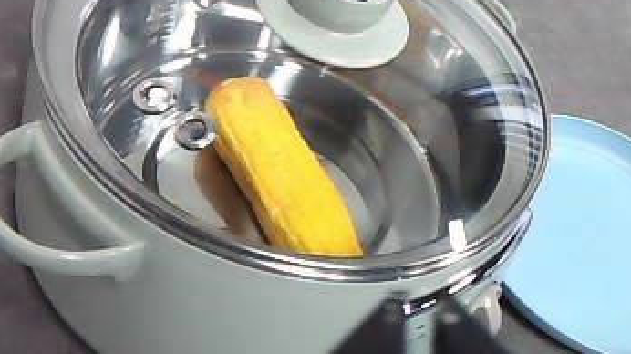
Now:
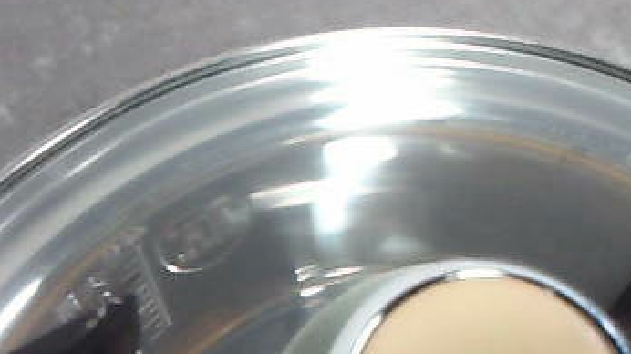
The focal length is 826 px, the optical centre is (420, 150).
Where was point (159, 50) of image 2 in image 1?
out of view
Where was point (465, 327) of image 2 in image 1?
out of view
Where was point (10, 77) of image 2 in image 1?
out of view
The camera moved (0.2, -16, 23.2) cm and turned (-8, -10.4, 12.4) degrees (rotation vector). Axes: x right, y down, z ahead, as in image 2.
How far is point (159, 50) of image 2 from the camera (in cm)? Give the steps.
Match in image 1: out of view, so can't triangulate
Depth ≈ 39.6 cm
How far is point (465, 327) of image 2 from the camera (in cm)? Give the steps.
Match in image 1: out of view, so can't triangulate
Depth ≈ 11.9 cm
